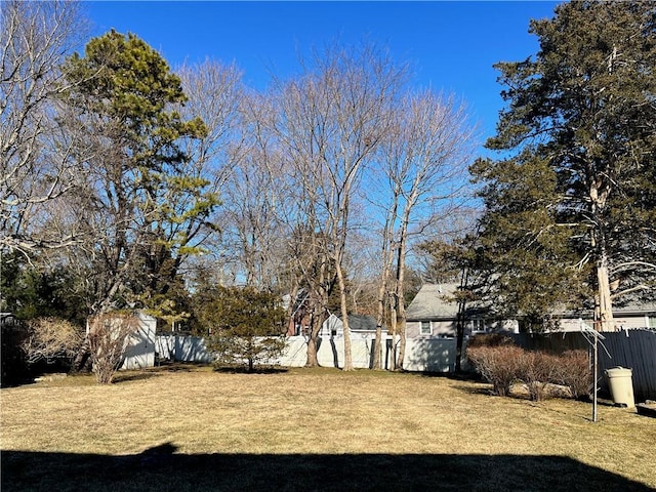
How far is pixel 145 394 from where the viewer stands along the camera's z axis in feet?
37.8

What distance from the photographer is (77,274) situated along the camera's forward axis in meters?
17.9

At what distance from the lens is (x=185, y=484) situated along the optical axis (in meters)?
4.58

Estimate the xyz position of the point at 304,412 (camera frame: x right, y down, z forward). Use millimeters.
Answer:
(-447, 3229, 8812)

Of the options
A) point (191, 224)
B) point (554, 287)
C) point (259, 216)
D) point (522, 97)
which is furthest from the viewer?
point (259, 216)

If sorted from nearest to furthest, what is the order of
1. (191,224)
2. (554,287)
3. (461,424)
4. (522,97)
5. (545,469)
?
(545,469) < (461,424) < (554,287) < (522,97) < (191,224)

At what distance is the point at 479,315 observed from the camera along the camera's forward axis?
20.6 m

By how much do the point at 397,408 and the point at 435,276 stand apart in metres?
34.8

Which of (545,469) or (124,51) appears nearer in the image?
(545,469)

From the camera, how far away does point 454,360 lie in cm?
2075

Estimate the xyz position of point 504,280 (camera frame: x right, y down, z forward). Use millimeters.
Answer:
(5047, 980, 12977)

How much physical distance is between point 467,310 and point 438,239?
369 centimetres

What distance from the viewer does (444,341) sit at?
21125 millimetres

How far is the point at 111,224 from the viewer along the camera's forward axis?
15.8 metres

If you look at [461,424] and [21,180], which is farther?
[21,180]

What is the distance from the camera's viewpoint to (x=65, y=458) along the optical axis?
5.46 meters

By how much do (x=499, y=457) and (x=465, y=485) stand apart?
1.30 m

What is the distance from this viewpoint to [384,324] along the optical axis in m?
40.6

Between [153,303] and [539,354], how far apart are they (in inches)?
560

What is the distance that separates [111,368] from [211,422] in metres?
7.71

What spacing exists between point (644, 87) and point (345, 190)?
12.1 m

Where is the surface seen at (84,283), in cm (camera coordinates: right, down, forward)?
(-955, 147, 1783)

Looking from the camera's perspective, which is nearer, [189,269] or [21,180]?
[21,180]
